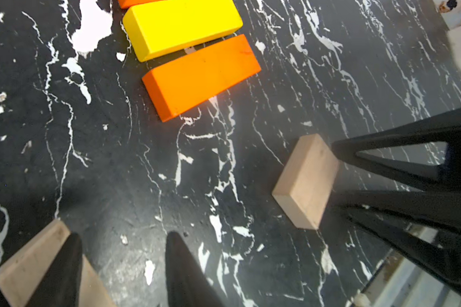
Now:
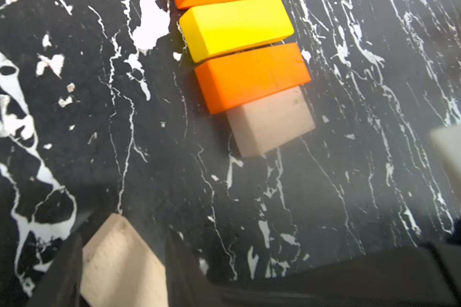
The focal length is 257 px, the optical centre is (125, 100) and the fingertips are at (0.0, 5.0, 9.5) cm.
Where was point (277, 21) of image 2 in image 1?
[224, 15]
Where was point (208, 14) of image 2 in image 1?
[149, 13]
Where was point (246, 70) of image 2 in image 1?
[193, 68]
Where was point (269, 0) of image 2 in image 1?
out of view
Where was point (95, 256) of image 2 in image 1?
[21, 269]
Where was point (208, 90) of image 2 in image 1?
[153, 90]
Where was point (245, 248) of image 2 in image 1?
[195, 244]
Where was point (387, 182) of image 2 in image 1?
[346, 165]
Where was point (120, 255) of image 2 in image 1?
[50, 261]
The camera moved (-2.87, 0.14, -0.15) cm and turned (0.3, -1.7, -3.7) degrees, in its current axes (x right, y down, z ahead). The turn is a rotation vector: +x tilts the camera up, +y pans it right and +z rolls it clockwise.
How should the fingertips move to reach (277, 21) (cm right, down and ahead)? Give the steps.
In image 1: (224, 15)
Lens distortion: small
With the camera's turn undone = (224, 15) rotated by (-0.3, 1.7, 3.7) degrees = (238, 22)
Disparity in x = 238 - 277 = -39 px
Pixels from centre = 238 - 125 = 113 px
Depth = (focal length × move right - pixels from centre × move ahead) / disparity = (257 × (-2.87) - 113 × (-0.15)) / (-39) = (-737.59 - (-16.95)) / (-39) = -720.64 / (-39) = 18.5 cm
Right of the camera ≈ 11.0 cm
Down from the camera ≈ -5.4 cm
Offset = (right, down, depth) - fingertips = (11.0, -5.4, 18.5) - (0.0, 5.0, 9.5) = (11.0, -10.4, 9.0) cm
If I closed now, would that point be between the fingertips? no
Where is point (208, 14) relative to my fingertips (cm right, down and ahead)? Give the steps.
In image 1: (149, 13)
Lens distortion: small
With the camera's turn undone = (149, 13) rotated by (-0.3, 1.7, 3.7) degrees = (162, 16)
Disparity in x = 162 - 208 = -46 px
Pixels from centre = 162 - 125 = 37 px
Depth = (focal length × move right - pixels from centre × move ahead) / disparity = (257 × (-2.87) - 37 × (-0.15)) / (-46) = (-737.59 - (-5.55)) / (-46) = -732.04 / (-46) = 15.9 cm
Right of the camera ≈ 5.2 cm
Down from the camera ≈ -5.0 cm
Offset = (right, down, depth) - fingertips = (5.2, -5.0, 15.9) - (0.0, 5.0, 9.5) = (5.2, -10.0, 6.4) cm
If I closed now, would that point be between the fingertips? no
